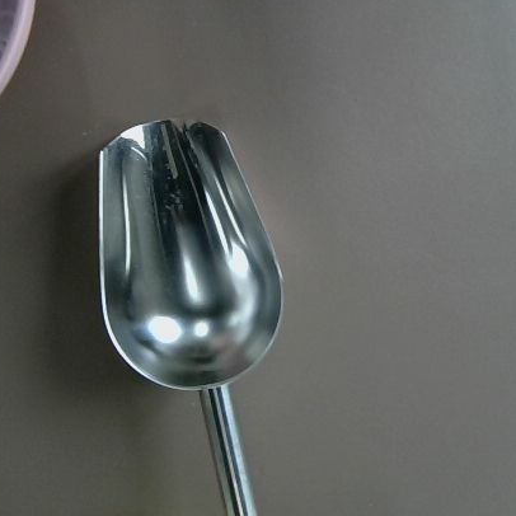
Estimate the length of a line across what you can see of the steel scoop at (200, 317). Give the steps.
Real span ≈ 9.2 cm
Edges: (105, 320), (280, 315)
Span in the image = √((280 - 105)² + (320 - 315)²) = 175 px
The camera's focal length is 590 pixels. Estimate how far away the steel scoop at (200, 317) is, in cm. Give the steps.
Distance from the camera = focal length × real span / span in the image = 590 × 9.2 / 175 = 31.0 cm
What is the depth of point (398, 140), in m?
0.348
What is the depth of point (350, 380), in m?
0.366
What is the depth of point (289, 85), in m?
0.339
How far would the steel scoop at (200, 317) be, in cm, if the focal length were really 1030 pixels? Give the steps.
Distance from the camera = focal length × real span / span in the image = 1030 × 9.2 / 175 = 54.1 cm
